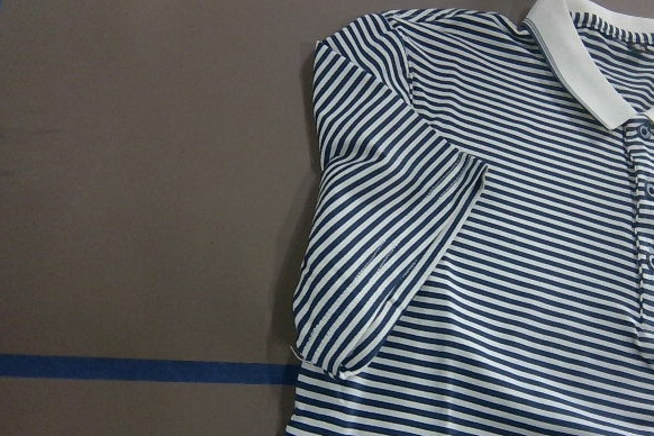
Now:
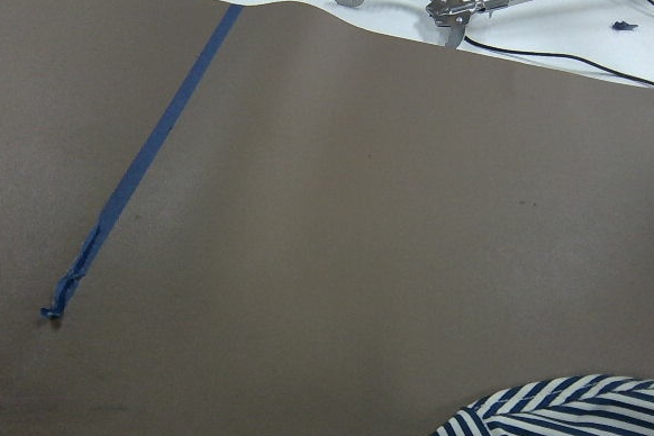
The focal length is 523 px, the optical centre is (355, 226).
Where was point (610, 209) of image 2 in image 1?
out of view
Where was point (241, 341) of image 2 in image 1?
[143, 79]
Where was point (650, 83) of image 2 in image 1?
out of view
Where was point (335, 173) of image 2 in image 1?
out of view
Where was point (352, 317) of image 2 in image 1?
[229, 58]
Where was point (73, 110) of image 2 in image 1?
out of view
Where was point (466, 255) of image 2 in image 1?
[314, 10]
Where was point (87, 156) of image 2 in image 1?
out of view
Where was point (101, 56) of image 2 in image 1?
out of view
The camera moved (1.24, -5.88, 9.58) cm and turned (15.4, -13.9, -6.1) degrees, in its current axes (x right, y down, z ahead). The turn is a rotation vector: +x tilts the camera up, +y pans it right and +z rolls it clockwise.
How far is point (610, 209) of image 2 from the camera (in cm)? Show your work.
Same point in image 1: out of view, so can't triangulate
Estimated depth ≈ 29.7 cm
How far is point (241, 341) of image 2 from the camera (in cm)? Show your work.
Same point in image 1: (143, 79)
Lens distortion: small
With the camera's turn undone = (143, 79) rotated by (-15.4, 13.9, 6.1) degrees = (293, 215)
Shift in y = 215 - 341 = -126 px
Pixels from centre = 215 - 226 = -11 px
Depth = (focal length · move down - pixels from centre · move ahead) / shift = (523 · (-5.88) - (-11) · 9.58) / (-126) = (-3075.24 - (-105.38)) / (-126) = -2969.86 / (-126) = 23.6 cm
